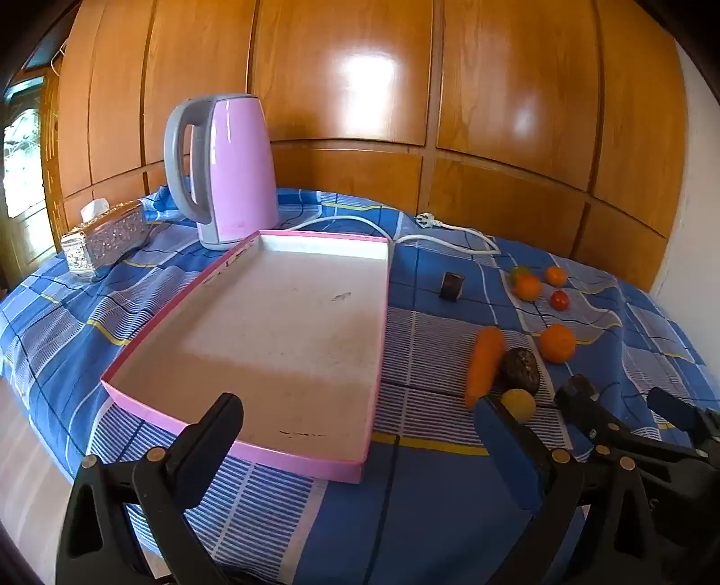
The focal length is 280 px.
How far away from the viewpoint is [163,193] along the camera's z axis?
1.814ft

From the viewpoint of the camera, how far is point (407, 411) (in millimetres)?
175

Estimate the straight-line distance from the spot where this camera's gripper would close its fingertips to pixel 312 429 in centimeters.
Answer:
5.2

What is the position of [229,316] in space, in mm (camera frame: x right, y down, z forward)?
(-122, 3, 242)

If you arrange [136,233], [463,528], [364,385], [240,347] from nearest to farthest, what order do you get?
[463,528]
[364,385]
[240,347]
[136,233]

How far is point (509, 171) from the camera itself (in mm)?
442

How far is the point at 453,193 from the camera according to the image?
495 mm

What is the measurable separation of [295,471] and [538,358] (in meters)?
0.24

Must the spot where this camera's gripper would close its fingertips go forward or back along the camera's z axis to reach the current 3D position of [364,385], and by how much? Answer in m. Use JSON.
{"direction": "forward", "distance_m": 0.057}

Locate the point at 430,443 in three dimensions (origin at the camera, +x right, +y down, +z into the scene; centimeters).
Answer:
(4.5, 8.1, 15.4)

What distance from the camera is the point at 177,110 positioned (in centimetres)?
22.0

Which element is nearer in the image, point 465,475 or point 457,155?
point 465,475

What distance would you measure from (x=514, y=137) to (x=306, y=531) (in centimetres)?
63.6

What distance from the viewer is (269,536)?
3.91 inches

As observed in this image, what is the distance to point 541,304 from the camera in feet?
1.05

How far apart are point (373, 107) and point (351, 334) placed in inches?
17.91

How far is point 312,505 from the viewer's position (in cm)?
11.7

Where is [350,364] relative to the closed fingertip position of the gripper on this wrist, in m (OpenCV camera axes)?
(-0.005, 0.004, 0.073)

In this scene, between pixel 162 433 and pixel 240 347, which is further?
pixel 240 347

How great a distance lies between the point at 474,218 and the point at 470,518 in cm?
54.0

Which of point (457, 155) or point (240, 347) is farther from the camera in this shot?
point (457, 155)

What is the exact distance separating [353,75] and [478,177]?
0.32m

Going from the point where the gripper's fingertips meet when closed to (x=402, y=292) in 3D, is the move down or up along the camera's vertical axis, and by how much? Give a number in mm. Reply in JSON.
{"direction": "up", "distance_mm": 58}

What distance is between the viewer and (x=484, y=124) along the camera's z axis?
0.40 metres

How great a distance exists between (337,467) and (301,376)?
0.09 meters

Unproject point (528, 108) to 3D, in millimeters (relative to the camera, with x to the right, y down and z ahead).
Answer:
(336, -404, 351)

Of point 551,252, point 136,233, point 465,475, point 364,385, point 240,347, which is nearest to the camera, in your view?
point 465,475
